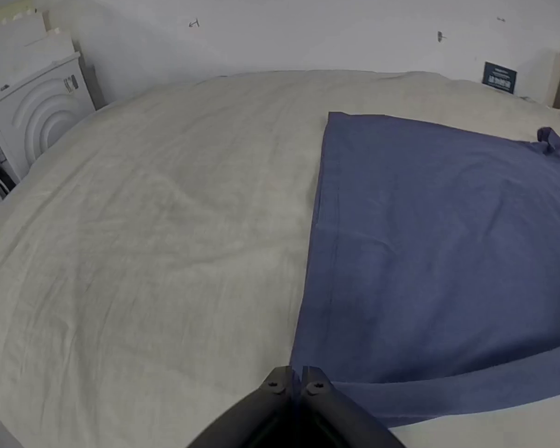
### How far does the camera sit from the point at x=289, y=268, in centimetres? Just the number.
22.8

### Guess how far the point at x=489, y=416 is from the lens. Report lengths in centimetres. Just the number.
10.9

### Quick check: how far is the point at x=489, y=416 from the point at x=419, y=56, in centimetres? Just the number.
115.5

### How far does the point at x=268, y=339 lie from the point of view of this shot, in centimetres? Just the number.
18.3

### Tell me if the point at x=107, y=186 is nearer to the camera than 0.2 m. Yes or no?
No

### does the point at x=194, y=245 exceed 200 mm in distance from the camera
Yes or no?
Yes

